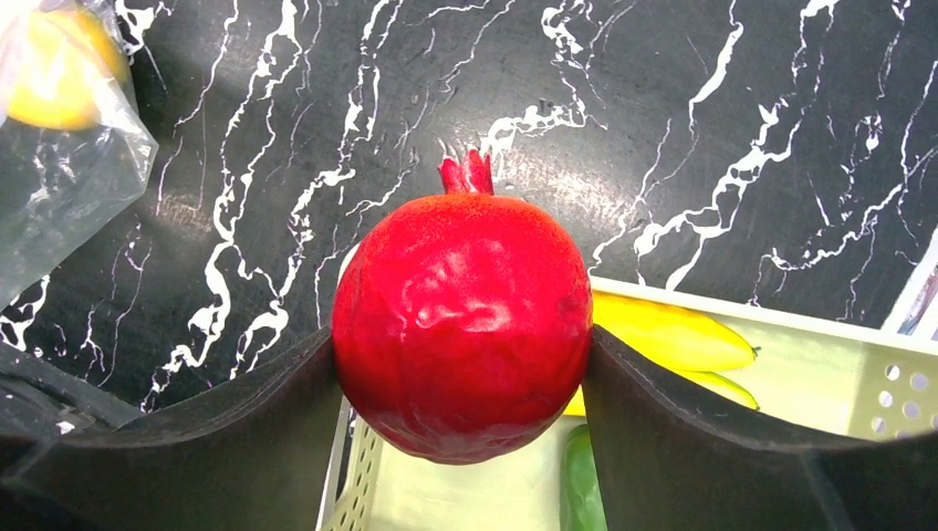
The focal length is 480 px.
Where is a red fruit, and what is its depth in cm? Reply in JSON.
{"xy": [464, 310], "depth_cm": 10.4}
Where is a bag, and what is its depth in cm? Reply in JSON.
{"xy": [76, 141], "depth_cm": 23.8}
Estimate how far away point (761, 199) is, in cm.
27.4
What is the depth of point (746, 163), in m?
0.273
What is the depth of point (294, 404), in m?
0.101
